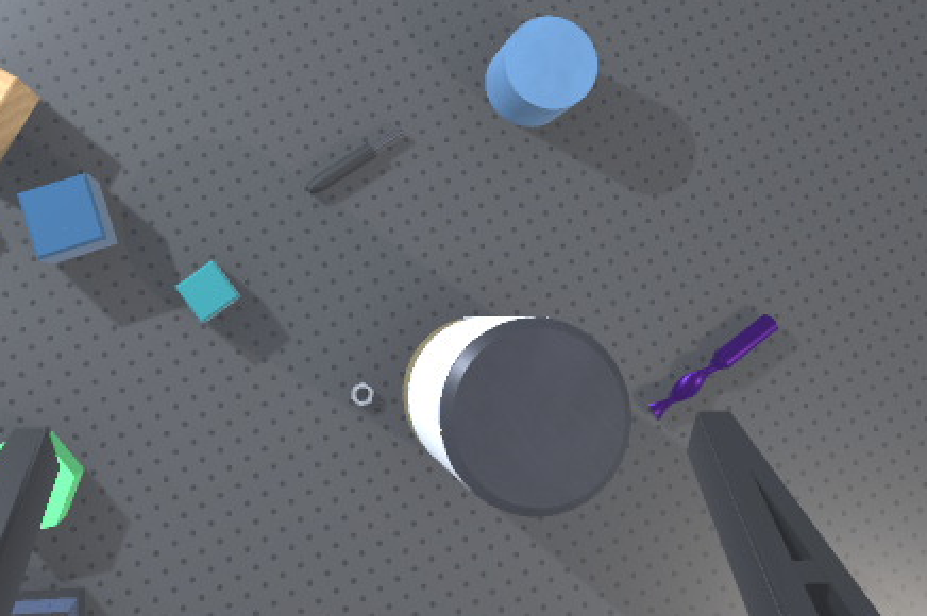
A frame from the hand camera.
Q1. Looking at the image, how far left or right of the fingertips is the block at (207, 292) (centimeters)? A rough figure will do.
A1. Left 7 cm.

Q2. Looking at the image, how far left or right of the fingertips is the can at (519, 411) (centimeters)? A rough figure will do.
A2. Right 6 cm.

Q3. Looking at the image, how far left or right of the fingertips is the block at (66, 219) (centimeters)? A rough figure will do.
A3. Left 13 cm.

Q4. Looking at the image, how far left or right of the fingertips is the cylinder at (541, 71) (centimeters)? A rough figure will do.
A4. Right 8 cm.

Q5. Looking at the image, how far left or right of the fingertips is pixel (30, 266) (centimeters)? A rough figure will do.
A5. Left 16 cm.

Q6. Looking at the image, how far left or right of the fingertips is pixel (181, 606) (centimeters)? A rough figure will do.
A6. Left 9 cm.

